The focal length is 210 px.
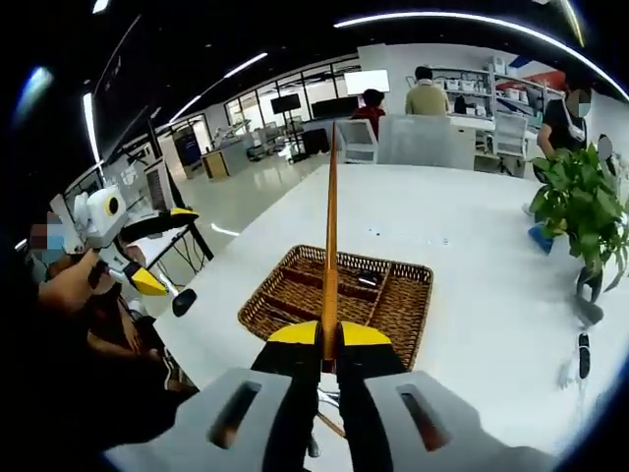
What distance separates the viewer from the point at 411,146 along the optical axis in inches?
42.70

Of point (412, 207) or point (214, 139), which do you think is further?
point (214, 139)

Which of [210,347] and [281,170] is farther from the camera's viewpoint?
[281,170]

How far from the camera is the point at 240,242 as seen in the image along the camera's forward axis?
2.307 ft

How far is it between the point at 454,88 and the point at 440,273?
4.728m

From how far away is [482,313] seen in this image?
0.326 m

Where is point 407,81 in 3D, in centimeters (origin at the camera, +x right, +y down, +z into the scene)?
(183.9, -337.7, 358.2)

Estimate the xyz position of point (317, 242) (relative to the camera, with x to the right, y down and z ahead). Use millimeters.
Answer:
(-26, 40, 620)

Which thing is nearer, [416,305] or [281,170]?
[416,305]

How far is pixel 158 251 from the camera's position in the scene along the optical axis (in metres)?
0.492

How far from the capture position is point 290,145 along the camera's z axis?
514.3cm

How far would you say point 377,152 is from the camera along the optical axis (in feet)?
3.969

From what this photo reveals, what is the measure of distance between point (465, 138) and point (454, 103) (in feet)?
7.110

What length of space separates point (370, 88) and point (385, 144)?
6.561ft

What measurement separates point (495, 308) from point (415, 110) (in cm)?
207.8

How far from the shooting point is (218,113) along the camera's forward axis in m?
5.339

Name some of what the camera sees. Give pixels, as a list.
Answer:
- long thin orange stick (331, 236)

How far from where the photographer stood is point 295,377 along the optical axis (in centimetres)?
5.9
